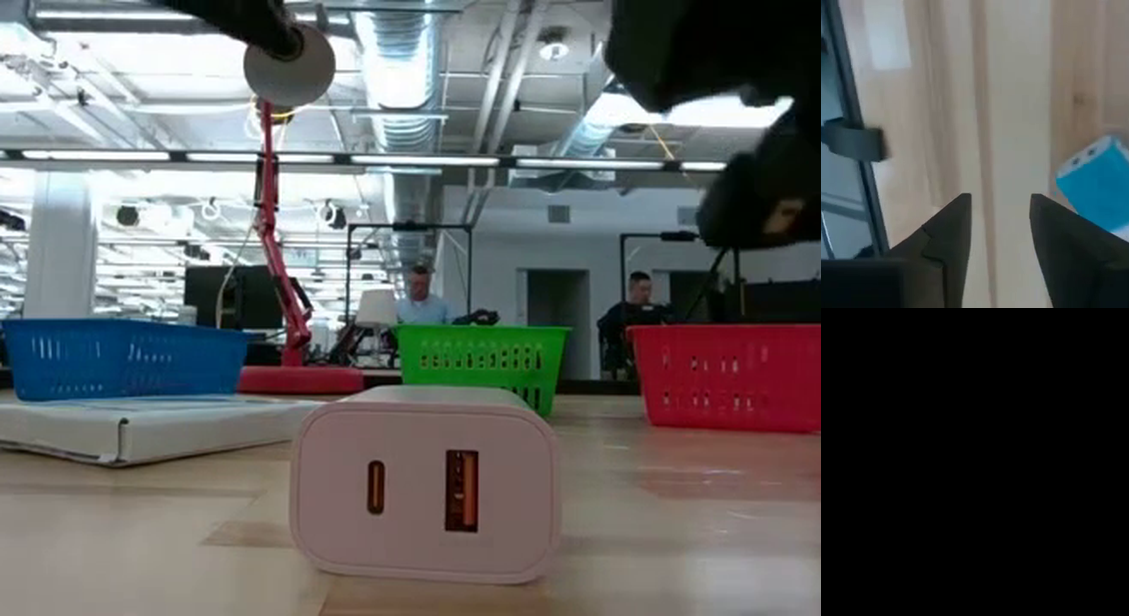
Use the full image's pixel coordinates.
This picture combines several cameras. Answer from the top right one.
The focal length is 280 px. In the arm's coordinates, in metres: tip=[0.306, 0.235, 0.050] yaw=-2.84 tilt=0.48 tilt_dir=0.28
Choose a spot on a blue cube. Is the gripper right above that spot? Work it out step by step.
Blue cube: pixel (1110, 192)
Going straight down, the gripper lands at: (1042, 156)
Offset right in the picture ≈ 0.039 m
Offset up in the picture ≈ 0.000 m
Picture right, in the arm's axes = (cos(yaw), sin(yaw)) = (cos(-2.84), sin(-2.84)) = (-0.955, -0.297)
Picture up, in the arm's axes = (-sin(yaw), cos(yaw)) = (0.297, -0.955)
Move = offset right · picture right + offset up · picture up = 0.039 · (-0.955, -0.297) + 0.000 · (0.297, -0.955) = (-0.037, -0.012) m
New position = tip + move = (0.306, 0.235) + (-0.037, -0.012) = (0.269, 0.223) m
Length of the move = √((-0.037)² + (-0.012)²) = 0.039 m
Lined up (within 0.02 m)? 0.039 ≥ 0.02, so no
